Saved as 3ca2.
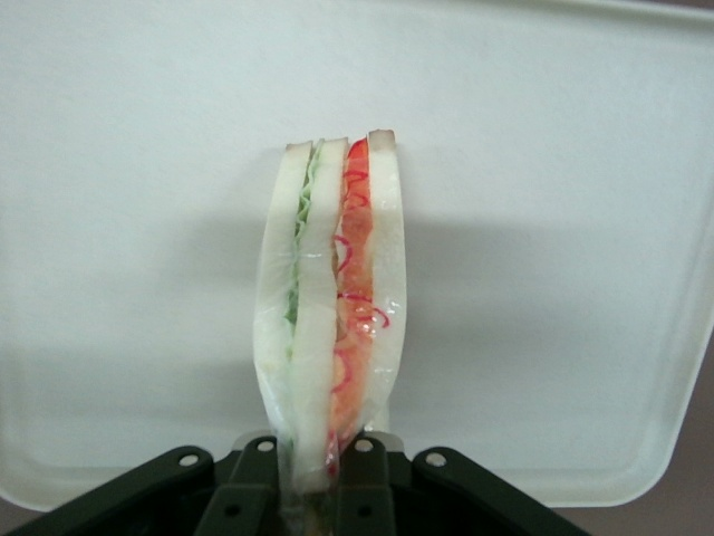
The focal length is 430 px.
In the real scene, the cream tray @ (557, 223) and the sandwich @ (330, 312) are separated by 14.5 cm, point to point.
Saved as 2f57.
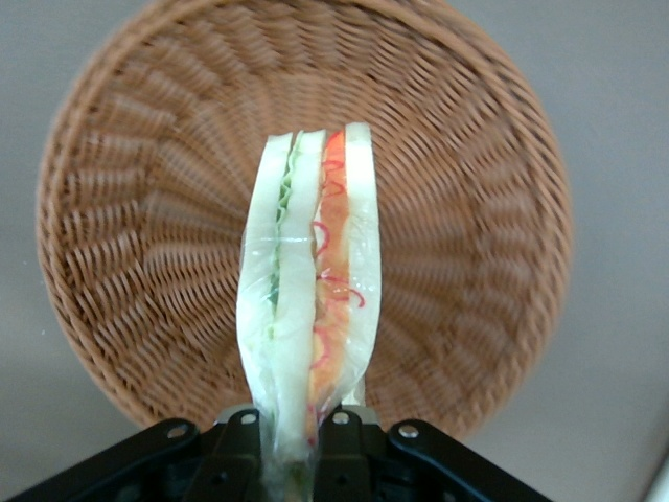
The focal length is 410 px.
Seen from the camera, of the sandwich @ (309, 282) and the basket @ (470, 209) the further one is the basket.
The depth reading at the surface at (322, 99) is 24.2 cm.
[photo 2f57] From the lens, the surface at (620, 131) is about 25.3 cm away.
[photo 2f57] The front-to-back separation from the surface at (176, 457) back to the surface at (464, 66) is 9.7 cm.
